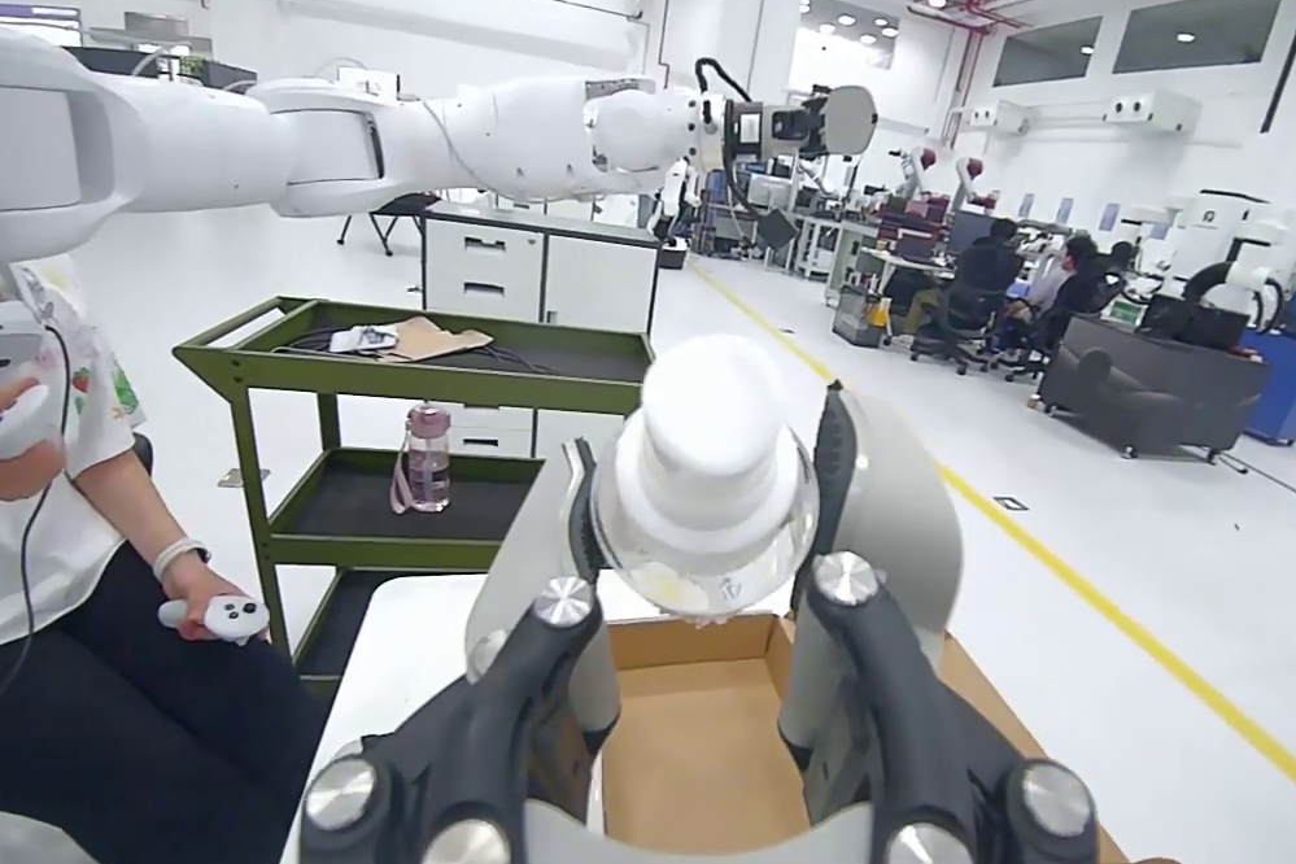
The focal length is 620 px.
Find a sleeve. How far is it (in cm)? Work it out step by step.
Location: (104, 413)
Edge pixels: (61, 291), (109, 458)
Span in pixels = √((109 − 61)² + (458 − 291)²) = 174 px
True span ≈ 20.1 cm
Distance = focal length × true span / span in pixels = 620 × 20.1 / 174 = 71.6 cm
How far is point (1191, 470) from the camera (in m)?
2.999
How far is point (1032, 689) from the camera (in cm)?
149.9
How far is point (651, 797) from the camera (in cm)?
54.7
